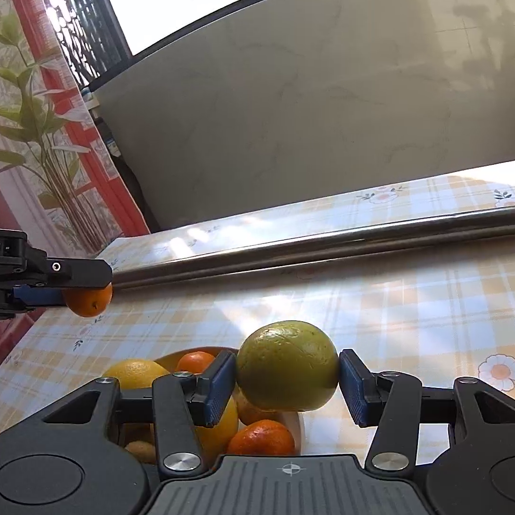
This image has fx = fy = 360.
How wide is the green fruit where the fingers would close on it? Answer: Approx. 3.7 centimetres.
From the green fruit at (288, 359), how far is the orange at (265, 437)? Answer: Approx. 8.7 centimetres.
